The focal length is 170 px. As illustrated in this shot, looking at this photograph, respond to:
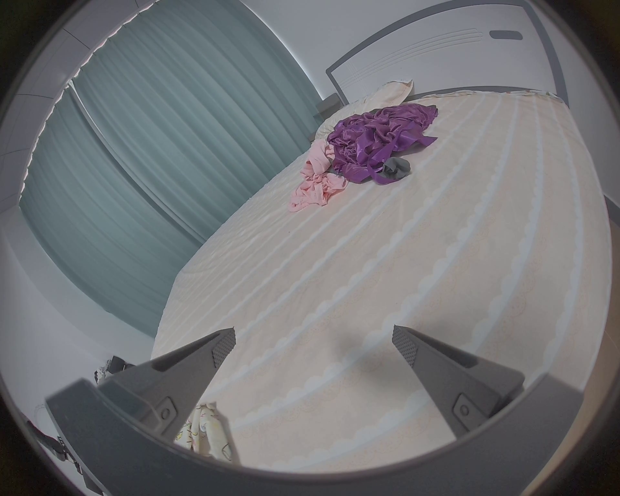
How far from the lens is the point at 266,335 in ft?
0.821

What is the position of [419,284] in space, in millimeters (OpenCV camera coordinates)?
(126, 41, 170)

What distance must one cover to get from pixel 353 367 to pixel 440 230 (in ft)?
0.672

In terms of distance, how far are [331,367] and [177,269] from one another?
6.093 feet

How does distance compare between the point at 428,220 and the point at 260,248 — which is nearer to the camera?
the point at 428,220

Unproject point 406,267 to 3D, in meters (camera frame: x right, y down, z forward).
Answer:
(0.122, 0.024, 0.193)

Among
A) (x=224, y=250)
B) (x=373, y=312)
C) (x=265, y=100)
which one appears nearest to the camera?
(x=373, y=312)

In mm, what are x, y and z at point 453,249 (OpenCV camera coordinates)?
(176, 1, 166)

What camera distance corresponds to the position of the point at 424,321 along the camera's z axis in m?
0.143

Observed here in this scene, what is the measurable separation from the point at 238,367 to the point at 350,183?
0.471 metres

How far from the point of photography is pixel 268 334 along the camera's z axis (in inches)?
9.89

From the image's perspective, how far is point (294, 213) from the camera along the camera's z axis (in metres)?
0.486

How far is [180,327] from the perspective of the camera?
0.474 m

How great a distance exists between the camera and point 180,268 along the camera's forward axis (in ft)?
4.699

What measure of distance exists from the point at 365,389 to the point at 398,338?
9.8 centimetres

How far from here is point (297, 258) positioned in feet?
1.106

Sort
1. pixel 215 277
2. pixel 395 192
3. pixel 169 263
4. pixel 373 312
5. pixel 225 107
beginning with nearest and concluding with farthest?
pixel 373 312
pixel 395 192
pixel 215 277
pixel 225 107
pixel 169 263

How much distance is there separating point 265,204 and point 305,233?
46.1cm

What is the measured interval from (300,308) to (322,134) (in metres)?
1.246

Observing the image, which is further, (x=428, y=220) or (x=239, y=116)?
(x=239, y=116)

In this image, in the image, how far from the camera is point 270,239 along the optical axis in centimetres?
46.5

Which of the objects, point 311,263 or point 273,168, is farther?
point 273,168

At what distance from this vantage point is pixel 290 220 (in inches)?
18.54
